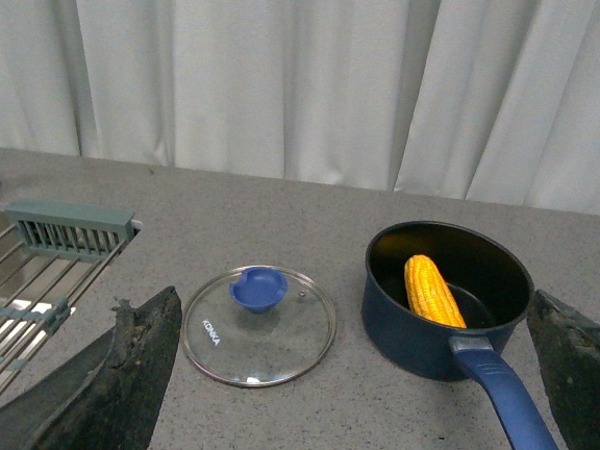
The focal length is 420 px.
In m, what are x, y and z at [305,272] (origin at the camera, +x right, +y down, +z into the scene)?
(0.008, 0.061, 0.538)

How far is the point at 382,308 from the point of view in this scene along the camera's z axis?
0.405 m

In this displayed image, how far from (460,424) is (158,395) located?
14.25 inches

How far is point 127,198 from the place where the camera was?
676 mm

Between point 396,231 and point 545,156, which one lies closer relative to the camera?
point 396,231

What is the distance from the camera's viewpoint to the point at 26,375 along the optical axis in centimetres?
40.1

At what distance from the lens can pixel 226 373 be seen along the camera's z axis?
15.94 inches

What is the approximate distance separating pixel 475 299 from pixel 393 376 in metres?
0.157

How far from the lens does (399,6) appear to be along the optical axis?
0.560 m

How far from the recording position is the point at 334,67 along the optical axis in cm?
63.4

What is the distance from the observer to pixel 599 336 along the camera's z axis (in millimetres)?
78

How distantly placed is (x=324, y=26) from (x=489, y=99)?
27.3 cm

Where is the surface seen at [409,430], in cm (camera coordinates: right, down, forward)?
(9.7, 18.2, 36.3)

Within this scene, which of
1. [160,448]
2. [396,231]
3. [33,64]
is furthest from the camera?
[33,64]

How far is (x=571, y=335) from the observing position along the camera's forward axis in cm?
8.1

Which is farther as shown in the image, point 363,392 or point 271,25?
point 271,25

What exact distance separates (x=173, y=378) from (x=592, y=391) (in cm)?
38.6

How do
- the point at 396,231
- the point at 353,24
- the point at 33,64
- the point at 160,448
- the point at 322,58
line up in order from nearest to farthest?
the point at 160,448 → the point at 396,231 → the point at 353,24 → the point at 322,58 → the point at 33,64

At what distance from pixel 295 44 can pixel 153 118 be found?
281 mm

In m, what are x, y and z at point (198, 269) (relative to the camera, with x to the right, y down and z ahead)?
(-0.130, 0.057, 0.537)

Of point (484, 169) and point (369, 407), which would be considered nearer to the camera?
point (369, 407)

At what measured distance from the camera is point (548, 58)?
0.561 meters

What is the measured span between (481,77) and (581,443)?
63.1cm
